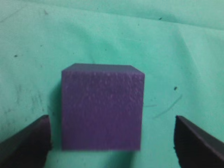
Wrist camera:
**From this vantage point, how far off is the cube block located at (102, 111) (centimetres)? Digits only.**
12.0

**Give the horizontal offset in the image from the fingertips to the cube block located at (102, 111). Measure in centimetres.**
0.6 to the left

**In the gripper's own frame, where vertically is the cube block located at (102, 111) compared with the gripper's line of pointing (centimetres)?**
0.2 up

